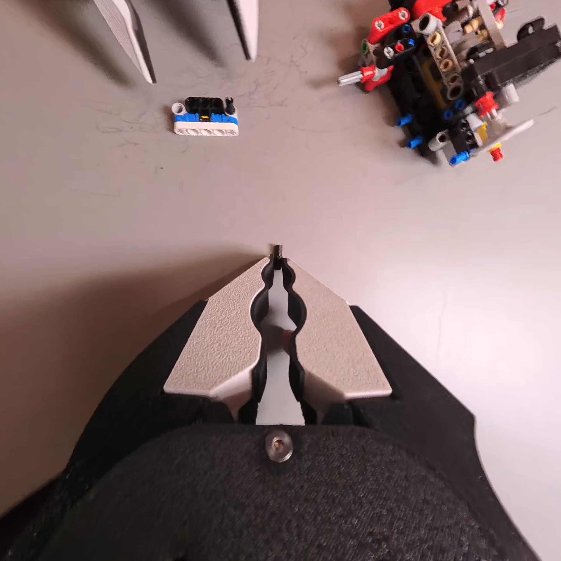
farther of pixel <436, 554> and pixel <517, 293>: Pixel <517, 293>
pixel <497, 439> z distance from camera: 6.5 inches
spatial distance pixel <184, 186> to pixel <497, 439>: 10.8 inches
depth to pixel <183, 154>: 6.0 inches
